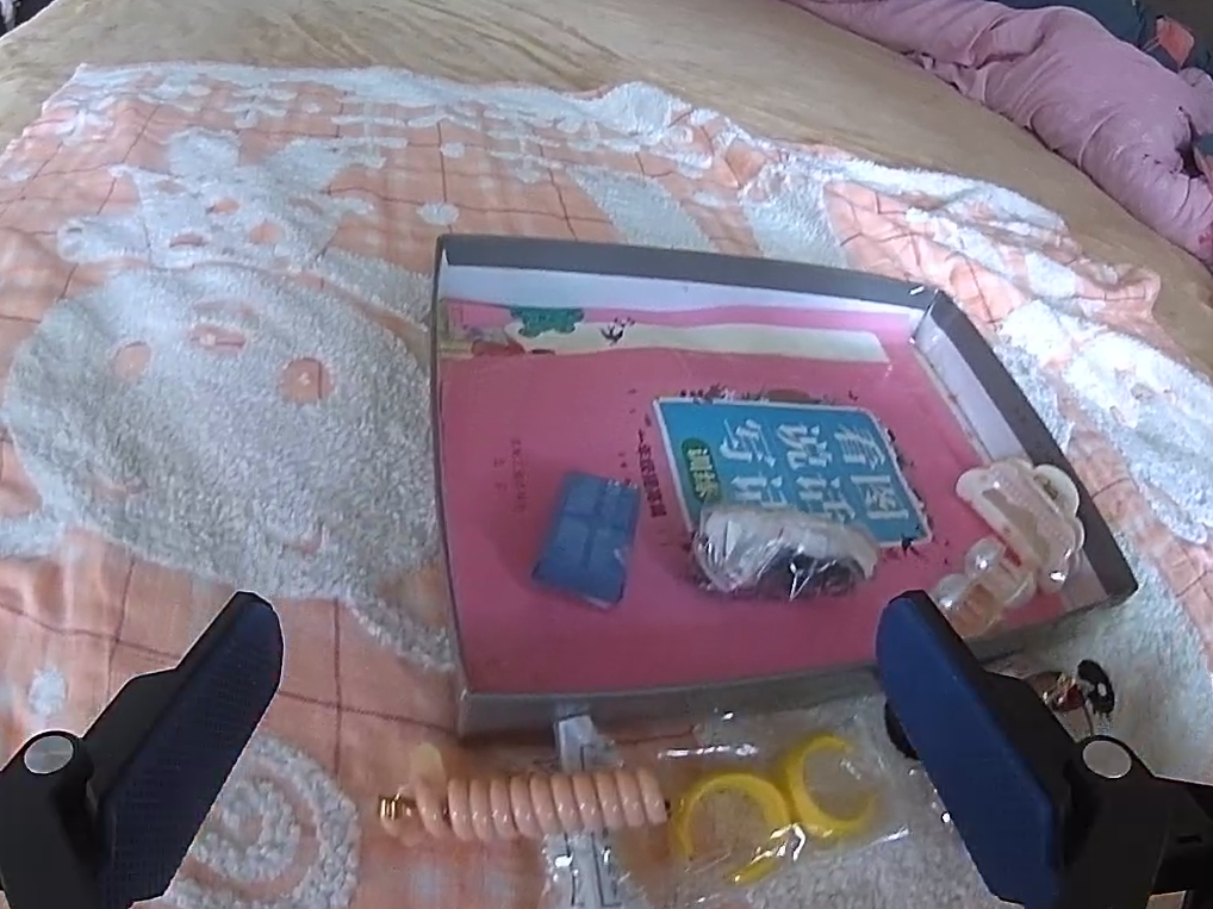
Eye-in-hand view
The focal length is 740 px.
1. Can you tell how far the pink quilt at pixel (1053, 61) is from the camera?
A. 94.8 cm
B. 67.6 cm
A. 94.8 cm
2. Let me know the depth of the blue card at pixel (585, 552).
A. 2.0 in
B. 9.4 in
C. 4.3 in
B. 9.4 in
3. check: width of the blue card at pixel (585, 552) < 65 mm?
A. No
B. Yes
B. Yes
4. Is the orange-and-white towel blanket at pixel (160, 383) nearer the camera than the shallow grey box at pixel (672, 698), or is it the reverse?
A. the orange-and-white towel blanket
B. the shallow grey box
B. the shallow grey box
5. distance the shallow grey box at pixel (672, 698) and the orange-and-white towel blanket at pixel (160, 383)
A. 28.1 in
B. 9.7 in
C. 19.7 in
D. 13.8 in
B. 9.7 in
